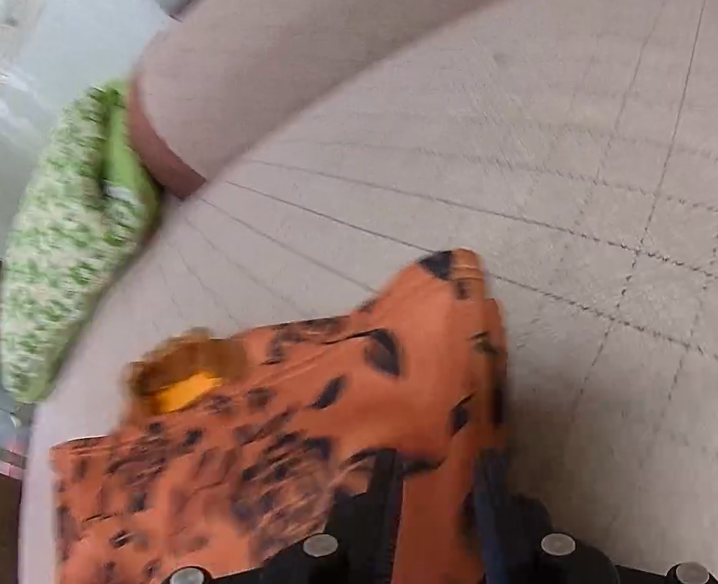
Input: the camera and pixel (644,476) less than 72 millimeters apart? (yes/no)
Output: No.
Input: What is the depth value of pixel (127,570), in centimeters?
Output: Around 24.5 centimeters.
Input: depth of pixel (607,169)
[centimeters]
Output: Around 19.6 centimeters.
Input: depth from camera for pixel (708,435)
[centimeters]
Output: Around 11.2 centimeters.
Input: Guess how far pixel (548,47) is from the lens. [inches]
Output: Around 10.9 inches.
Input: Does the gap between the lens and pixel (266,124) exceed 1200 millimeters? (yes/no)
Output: No.
